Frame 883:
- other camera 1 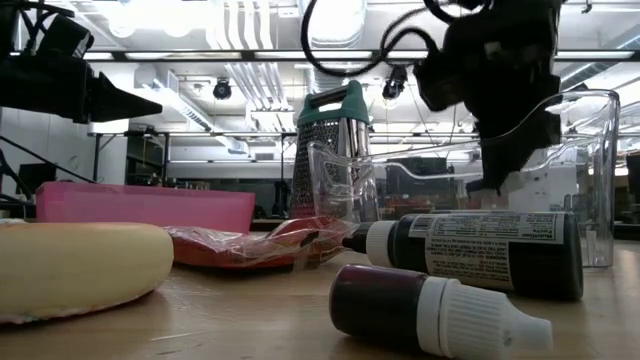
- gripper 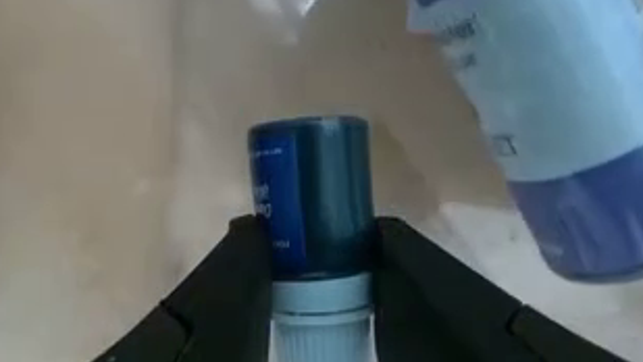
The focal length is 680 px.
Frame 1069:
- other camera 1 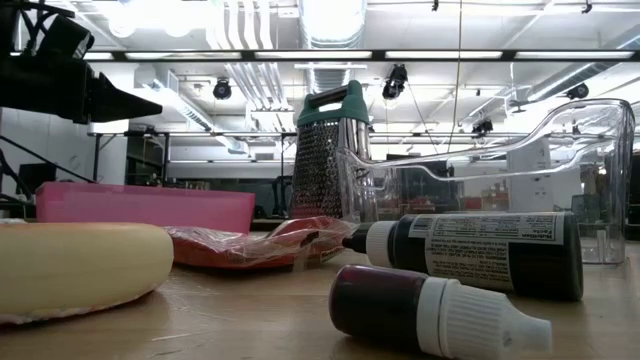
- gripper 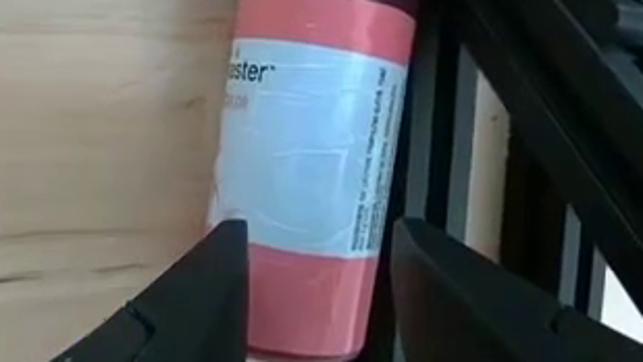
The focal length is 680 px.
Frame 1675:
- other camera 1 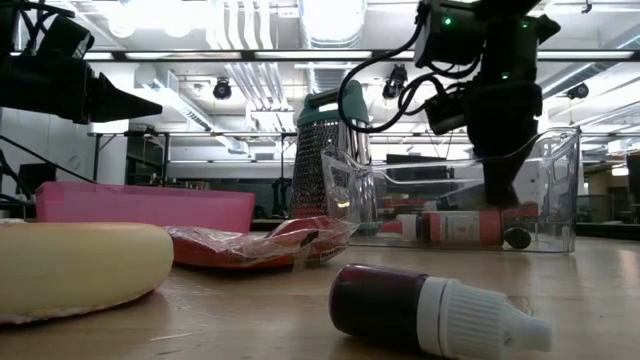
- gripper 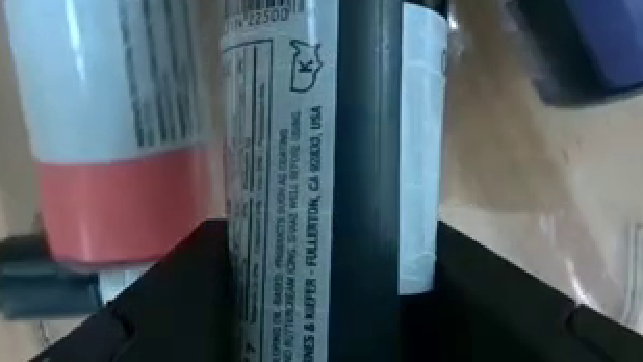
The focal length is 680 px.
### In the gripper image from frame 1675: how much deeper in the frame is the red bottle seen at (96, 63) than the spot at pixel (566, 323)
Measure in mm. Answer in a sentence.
How much farther the red bottle seen at (96, 63) is than the spot at pixel (566, 323) from the camera: 44 millimetres.

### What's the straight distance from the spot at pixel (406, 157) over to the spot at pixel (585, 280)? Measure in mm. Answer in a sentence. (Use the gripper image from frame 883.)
From the spot at pixel (406, 157) to the spot at pixel (585, 280) it is 51 millimetres.

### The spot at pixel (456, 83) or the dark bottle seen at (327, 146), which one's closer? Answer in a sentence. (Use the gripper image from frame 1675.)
Out of the dark bottle seen at (327, 146) and the spot at pixel (456, 83), closest to the camera is the dark bottle seen at (327, 146).

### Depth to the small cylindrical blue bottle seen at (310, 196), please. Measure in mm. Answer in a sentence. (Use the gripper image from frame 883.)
The photo places the small cylindrical blue bottle seen at (310, 196) at a depth of 99 millimetres.

